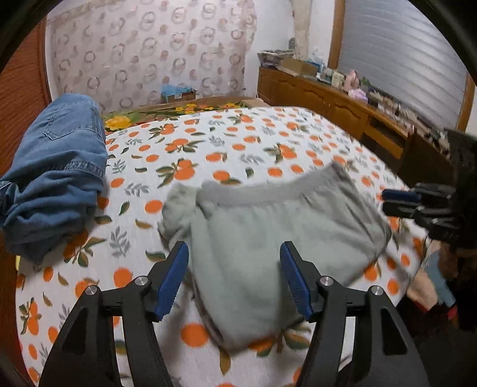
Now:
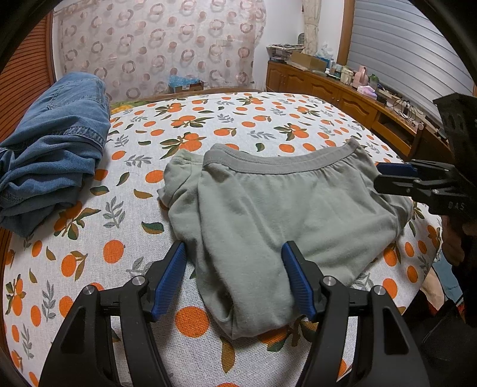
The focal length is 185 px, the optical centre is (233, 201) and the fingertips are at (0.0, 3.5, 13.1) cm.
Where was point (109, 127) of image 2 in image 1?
[107, 158]
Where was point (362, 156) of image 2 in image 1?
[343, 178]
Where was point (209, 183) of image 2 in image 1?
[203, 220]
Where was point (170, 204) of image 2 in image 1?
[170, 238]
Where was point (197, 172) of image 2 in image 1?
[191, 207]
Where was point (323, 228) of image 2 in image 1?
[307, 249]
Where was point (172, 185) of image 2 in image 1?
[170, 222]
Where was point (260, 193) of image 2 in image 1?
[248, 224]
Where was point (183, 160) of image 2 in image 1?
[178, 194]
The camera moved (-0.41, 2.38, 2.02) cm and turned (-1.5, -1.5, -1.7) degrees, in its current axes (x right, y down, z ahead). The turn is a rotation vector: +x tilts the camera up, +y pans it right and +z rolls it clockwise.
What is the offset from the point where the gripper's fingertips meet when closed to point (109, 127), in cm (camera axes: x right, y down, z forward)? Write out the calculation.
Same point in image 1: (107, 158)
Lens distortion: too large to triangulate
Estimated depth: about 16.9 cm
Right of the camera: about -14.8 cm
Down from the camera: about -8.7 cm
From the fingertips = (right, down, depth) - fingertips = (-14.8, -8.7, 16.9) - (0.0, 3.5, 13.1) = (-14.8, -12.2, 3.8) cm
Between the fingers? no
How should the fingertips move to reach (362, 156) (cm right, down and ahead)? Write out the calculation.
Same point in image 1: (343, 178)
Lens distortion: too large to triangulate
Estimated depth: about 16.6 cm
Right of the camera: about 14.4 cm
Down from the camera: about -5.0 cm
From the fingertips = (right, down, depth) - fingertips = (14.4, -5.0, 16.6) - (0.0, 3.5, 13.1) = (14.4, -8.5, 3.5) cm
Between the fingers? no
